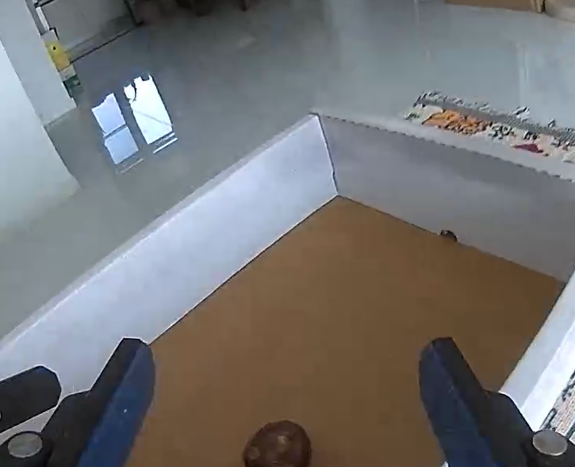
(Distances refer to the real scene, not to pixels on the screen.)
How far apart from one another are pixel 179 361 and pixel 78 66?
4.484 metres

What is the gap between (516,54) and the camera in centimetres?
190.7

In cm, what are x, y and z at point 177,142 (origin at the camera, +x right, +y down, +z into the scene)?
(-48.8, -40.2, 210.0)

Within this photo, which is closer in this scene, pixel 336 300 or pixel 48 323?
pixel 48 323

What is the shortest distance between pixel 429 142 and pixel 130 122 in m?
2.371

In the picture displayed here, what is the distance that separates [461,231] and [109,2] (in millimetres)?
5466

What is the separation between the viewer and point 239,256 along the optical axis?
1.498ft

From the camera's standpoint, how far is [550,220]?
1.055 ft

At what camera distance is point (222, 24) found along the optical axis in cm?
367.0

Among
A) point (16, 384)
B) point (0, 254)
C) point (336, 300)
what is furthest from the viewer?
point (0, 254)

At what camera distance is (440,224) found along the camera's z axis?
0.420 m

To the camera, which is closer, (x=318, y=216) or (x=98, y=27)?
(x=318, y=216)

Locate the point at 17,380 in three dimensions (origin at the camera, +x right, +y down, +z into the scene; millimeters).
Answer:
(-98, 54, 153)

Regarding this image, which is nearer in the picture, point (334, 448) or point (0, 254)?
point (334, 448)

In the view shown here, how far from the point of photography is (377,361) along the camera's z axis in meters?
0.346

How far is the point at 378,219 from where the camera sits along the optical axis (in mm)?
467

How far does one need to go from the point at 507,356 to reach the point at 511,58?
6.531ft

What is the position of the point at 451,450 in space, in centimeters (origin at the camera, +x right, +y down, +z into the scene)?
(3.4, 4.5, 9.0)

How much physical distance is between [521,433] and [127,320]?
36.5 cm

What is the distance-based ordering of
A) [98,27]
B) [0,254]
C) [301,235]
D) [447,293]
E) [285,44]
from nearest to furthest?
[447,293] < [301,235] < [0,254] < [285,44] < [98,27]

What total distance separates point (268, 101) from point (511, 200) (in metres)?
1.952

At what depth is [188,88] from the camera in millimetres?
2624

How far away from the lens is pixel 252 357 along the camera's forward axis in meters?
0.382
